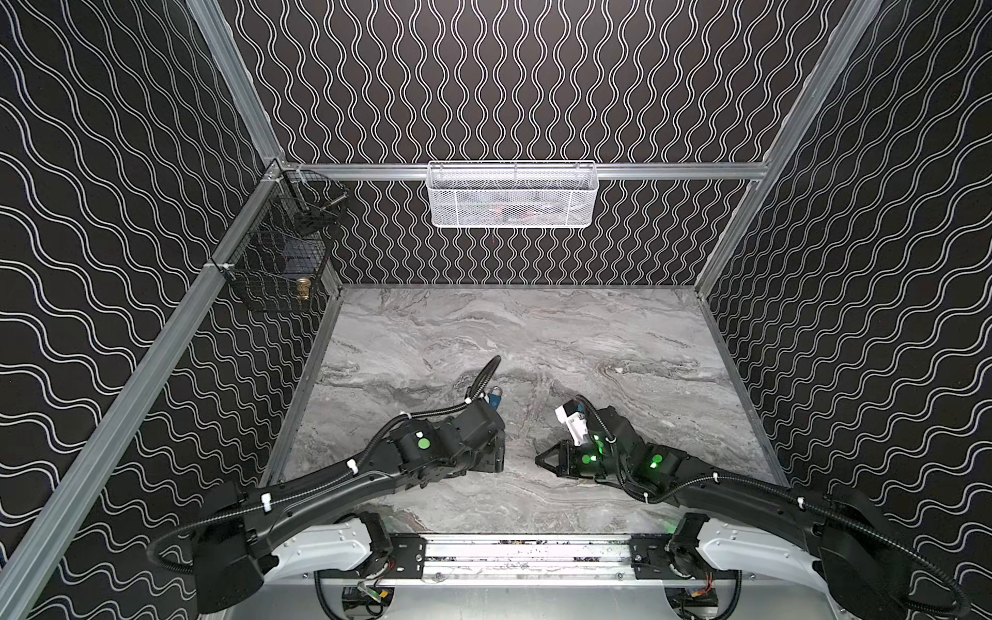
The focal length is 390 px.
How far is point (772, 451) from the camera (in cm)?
94.8
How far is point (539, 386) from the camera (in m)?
1.007
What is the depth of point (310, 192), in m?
0.997
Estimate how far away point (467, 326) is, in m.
1.129
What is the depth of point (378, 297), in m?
1.195
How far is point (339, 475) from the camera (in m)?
0.472
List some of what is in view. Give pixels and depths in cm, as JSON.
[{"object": "brass padlock in basket", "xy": [303, 283], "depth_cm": 82.3}, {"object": "aluminium back horizontal rail", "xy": [753, 169], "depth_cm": 93.6}]
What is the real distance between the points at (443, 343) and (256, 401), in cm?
46.5
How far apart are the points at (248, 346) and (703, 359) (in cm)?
113.3
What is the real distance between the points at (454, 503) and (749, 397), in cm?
82.2
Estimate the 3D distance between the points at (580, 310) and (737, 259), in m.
0.458
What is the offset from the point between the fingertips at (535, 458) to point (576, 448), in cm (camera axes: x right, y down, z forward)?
7.0, -4.1, -7.0
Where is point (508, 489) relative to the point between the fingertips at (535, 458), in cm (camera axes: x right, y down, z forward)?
-5.5, 8.9, 5.9
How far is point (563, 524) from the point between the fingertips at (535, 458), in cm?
15.5
